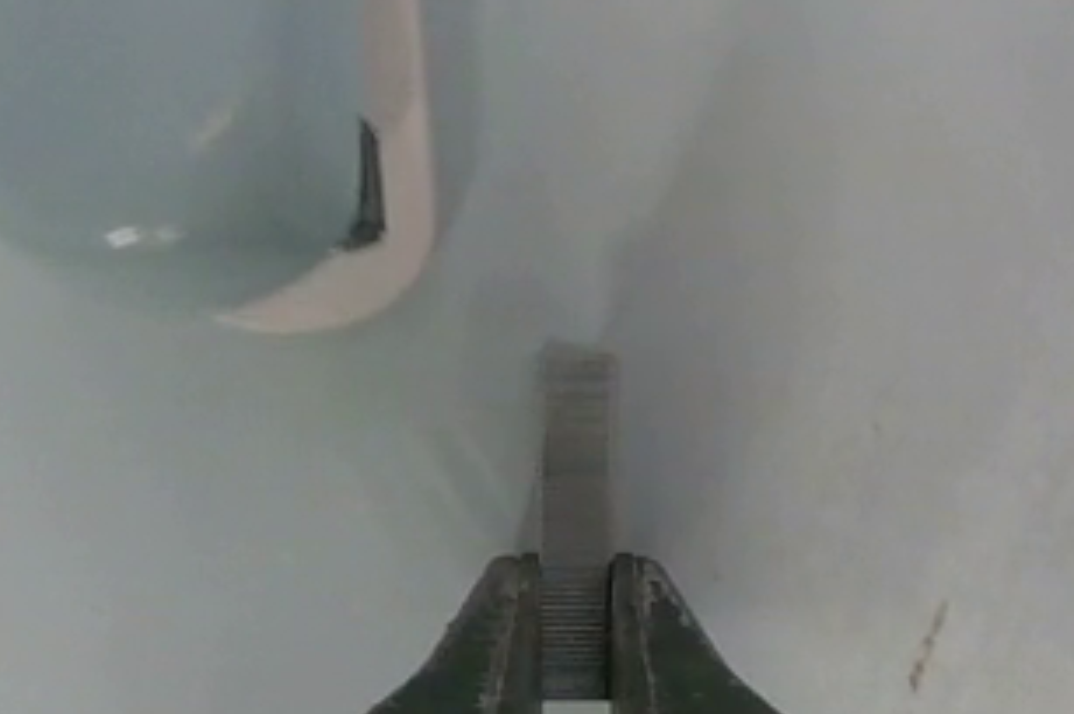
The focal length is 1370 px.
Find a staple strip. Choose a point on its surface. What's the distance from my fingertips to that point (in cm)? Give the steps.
Where the fingertips would meet: pixel (578, 589), depth ≈ 14.9 cm
Staple strip: pixel (575, 446), depth ≈ 15.1 cm
Ahead = object depth - fingertip depth = 15.1 - 14.9 = 0.2 cm
Right of the fingertips ≈ 0.0 cm
Down from the fingertips ≈ -1.5 cm
Total distance = sqrt(ahead^2 + right^2 + down^2) = sqrt(0.2^2 + 0.0^2 + (-1.5)^2) = 1.5 cm
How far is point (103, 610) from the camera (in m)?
0.157
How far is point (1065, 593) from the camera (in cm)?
15.0
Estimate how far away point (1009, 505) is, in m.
0.150
